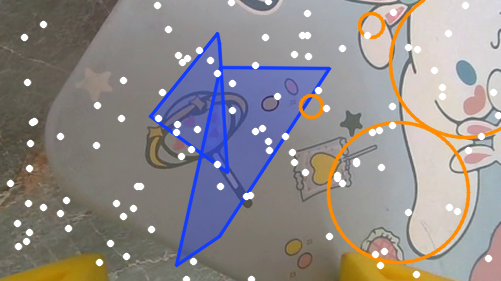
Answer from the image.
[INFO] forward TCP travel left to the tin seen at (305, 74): 0.016 m
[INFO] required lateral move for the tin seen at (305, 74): right
